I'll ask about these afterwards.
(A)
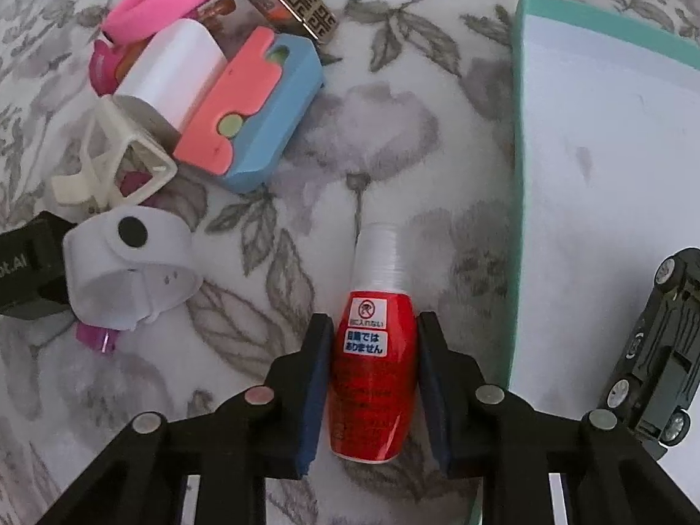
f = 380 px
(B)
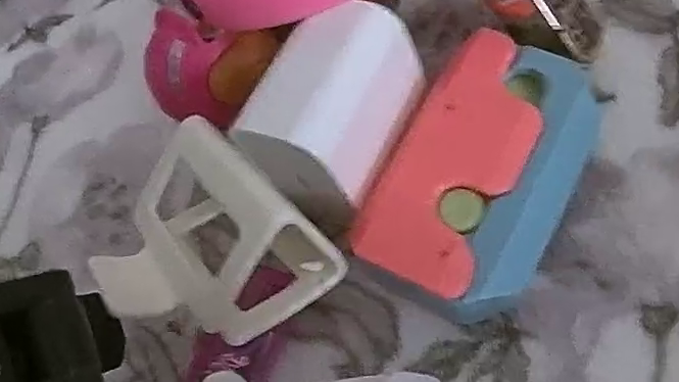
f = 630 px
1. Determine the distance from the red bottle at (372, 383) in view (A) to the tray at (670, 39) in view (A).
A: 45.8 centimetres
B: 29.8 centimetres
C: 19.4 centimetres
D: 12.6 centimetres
C: 19.4 centimetres
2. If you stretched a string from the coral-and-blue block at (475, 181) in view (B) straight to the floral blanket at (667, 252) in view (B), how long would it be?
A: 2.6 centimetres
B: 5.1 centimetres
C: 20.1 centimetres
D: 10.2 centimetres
B: 5.1 centimetres
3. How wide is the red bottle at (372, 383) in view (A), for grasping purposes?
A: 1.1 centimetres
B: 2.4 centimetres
B: 2.4 centimetres
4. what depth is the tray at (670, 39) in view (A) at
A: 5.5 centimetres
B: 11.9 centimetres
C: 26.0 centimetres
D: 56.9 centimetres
B: 11.9 centimetres
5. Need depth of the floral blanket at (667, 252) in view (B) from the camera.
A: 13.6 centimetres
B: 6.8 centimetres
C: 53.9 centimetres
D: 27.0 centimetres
A: 13.6 centimetres
